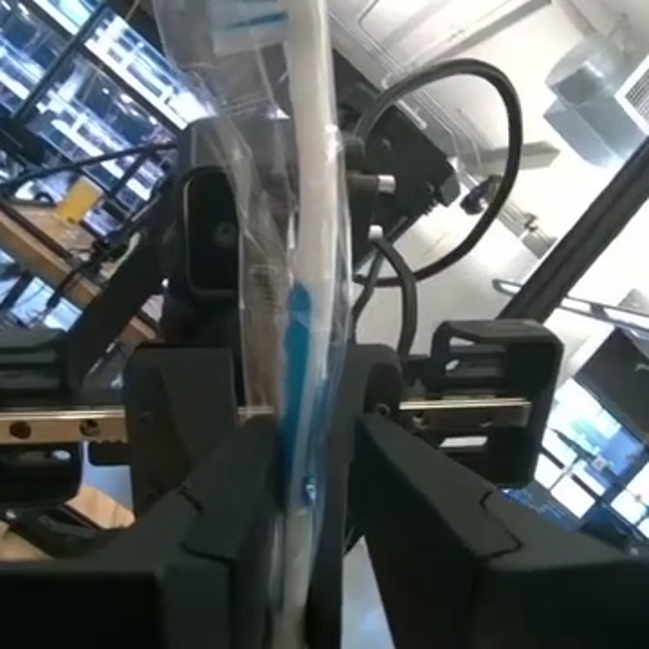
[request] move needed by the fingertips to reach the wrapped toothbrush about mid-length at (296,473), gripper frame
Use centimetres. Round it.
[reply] 0 cm left, then 0 cm down, then 1 cm back
